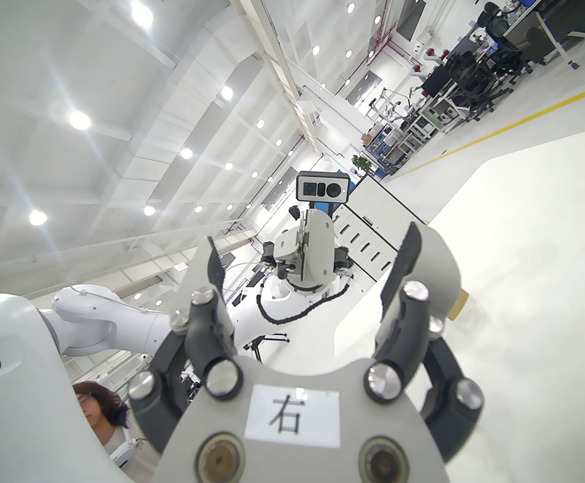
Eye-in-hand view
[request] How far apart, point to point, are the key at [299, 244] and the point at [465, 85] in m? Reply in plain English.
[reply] My estimate is 4.93 m.
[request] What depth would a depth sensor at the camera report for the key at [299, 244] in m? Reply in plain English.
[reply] Approximately 0.25 m.
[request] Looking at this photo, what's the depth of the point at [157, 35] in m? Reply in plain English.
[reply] Approximately 2.62 m.
